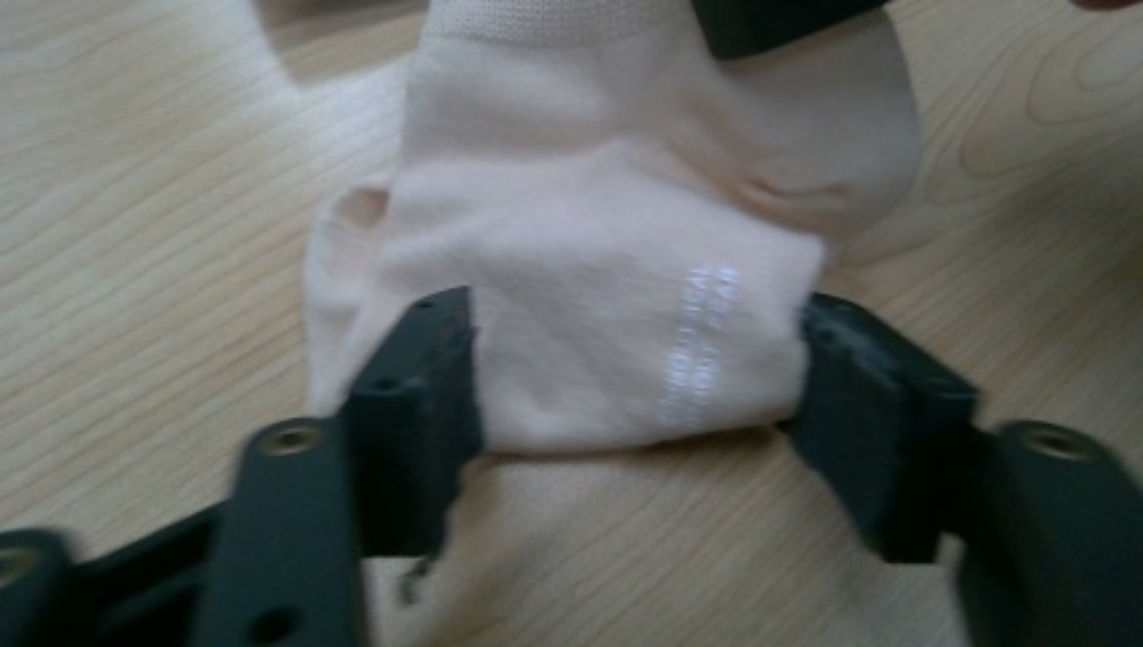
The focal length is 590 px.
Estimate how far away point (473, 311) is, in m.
0.091
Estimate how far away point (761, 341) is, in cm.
8.5
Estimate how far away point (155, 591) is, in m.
0.063
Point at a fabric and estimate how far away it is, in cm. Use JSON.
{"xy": [632, 181], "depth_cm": 9.6}
